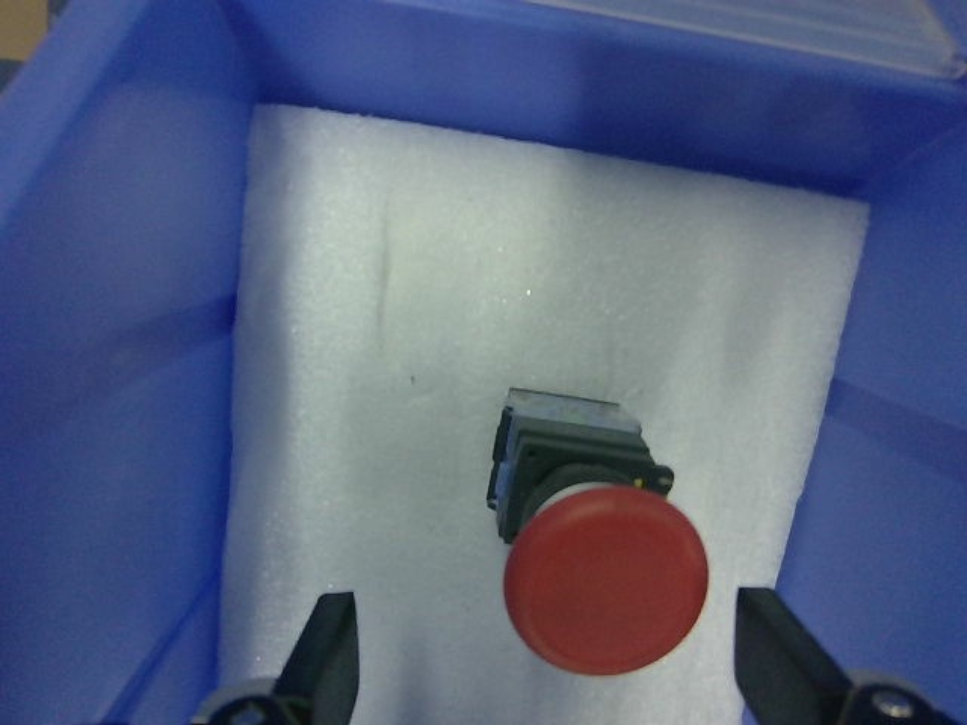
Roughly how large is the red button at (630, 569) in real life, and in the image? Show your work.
Real size ≈ 3.8 cm
Edge pixels: (515, 627), (697, 536)
Size in pixels = sqrt((697 - 515)^2 + (627 - 536)^2) = 203 px
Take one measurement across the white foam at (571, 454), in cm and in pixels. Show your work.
Real size ≈ 17.4 cm
Edge pixels: (235, 399), (798, 492)
Size in pixels = sqrt((798 - 235)^2 + (492 - 399)^2) = 571 px
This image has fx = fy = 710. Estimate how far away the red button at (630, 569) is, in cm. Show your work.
Depth = focal length * real size / size in pixels = 710 * 3.8 / 203 = 13.3 cm
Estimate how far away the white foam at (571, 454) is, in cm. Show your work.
Depth = focal length * real size / size in pixels = 710 * 17.4 / 571 = 21.6 cm
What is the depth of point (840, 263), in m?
0.205
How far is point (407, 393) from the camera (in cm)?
21.1
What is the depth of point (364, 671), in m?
0.234
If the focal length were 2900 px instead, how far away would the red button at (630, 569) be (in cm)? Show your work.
Depth = focal length * real size / size in pixels = 2900 * 3.8 / 203 = 54.3 cm
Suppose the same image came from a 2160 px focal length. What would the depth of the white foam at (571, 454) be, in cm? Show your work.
Depth = focal length * real size / size in pixels = 2160 * 17.4 / 571 = 65.8 cm
